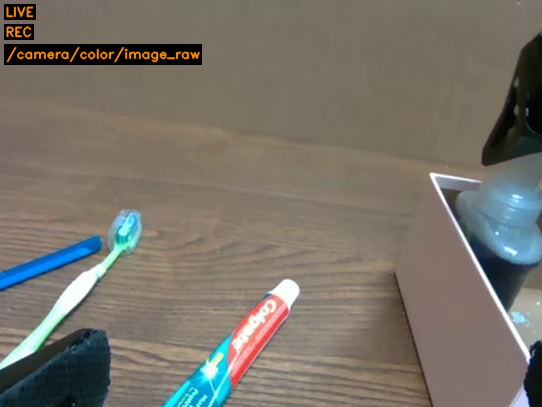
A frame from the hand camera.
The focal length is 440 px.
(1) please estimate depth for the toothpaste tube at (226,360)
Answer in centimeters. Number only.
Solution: 27.7
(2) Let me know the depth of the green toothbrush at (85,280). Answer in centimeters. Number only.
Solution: 32.9
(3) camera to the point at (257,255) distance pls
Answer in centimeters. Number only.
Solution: 38.8
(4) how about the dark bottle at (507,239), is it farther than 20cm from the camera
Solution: yep
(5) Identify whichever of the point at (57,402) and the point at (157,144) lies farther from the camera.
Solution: point at (157,144)
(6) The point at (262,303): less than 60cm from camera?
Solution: yep
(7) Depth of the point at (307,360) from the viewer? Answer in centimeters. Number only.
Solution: 29.8
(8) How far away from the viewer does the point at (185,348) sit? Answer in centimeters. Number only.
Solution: 29.7
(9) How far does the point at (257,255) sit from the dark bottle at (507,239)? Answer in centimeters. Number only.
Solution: 20.4
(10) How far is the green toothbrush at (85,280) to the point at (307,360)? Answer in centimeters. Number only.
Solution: 16.8
